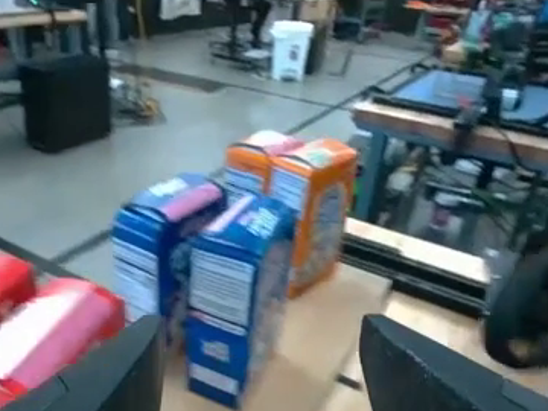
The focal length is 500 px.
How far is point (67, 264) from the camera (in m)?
2.28
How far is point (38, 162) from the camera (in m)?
3.32
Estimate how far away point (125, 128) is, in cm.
402.3
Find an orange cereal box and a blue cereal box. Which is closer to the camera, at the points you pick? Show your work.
Orange cereal box: pixel (250, 154), depth ≈ 41.1 cm
Blue cereal box: pixel (159, 219), depth ≈ 29.5 cm
Depths: 29.5 < 41.1
Closer to the camera: blue cereal box
